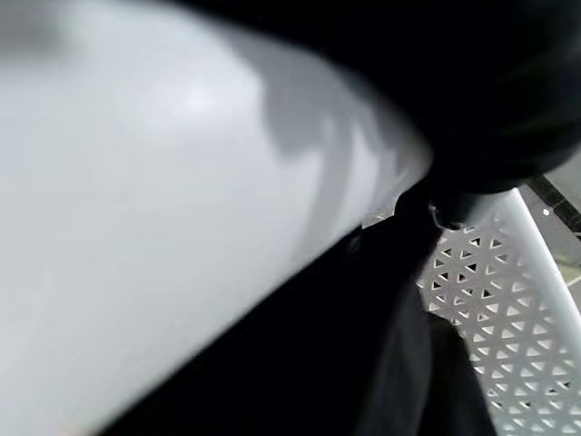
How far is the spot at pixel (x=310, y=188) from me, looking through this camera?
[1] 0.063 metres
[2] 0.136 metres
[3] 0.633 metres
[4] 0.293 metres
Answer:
1
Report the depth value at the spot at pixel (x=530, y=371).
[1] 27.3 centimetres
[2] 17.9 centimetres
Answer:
2
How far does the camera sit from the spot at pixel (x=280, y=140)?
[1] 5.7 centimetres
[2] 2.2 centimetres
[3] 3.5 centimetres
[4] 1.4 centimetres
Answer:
1
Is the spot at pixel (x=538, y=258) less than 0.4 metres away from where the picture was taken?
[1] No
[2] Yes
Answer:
2
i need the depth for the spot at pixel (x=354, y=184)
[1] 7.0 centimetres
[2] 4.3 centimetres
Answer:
1
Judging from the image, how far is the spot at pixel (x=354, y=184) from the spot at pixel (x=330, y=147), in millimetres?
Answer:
12 millimetres
